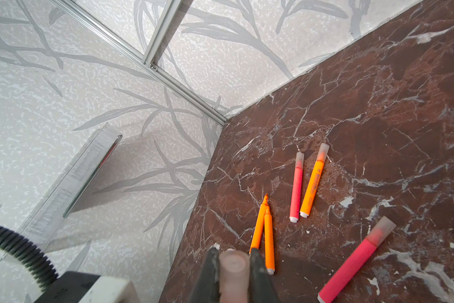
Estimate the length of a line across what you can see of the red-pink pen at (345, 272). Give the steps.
Real size: about 13.1 cm
Edges: (320, 302), (390, 220)
Size in the image = sqrt((390 - 320)^2 + (302 - 220)^2) = 108 px
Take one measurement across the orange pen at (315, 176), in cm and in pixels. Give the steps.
Real size: about 13.4 cm
Edges: (303, 217), (326, 144)
Size in the image = sqrt((326 - 303)^2 + (217 - 144)^2) = 77 px
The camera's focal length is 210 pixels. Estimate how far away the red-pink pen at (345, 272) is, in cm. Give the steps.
Depth = focal length * real size / size in the image = 210 * 13.1 / 108 = 25.5 cm
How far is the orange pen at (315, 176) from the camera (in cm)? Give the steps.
Depth = focal length * real size / size in the image = 210 * 13.4 / 77 = 36.5 cm
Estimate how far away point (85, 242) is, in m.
0.60
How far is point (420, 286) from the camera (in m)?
0.21
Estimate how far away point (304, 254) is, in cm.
32.7
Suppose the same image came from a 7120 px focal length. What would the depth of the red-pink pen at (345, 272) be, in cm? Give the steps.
Depth = focal length * real size / size in the image = 7120 * 13.1 / 108 = 863.6 cm
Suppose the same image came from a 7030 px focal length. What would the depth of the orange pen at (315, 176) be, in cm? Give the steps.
Depth = focal length * real size / size in the image = 7030 * 13.4 / 77 = 1223.4 cm
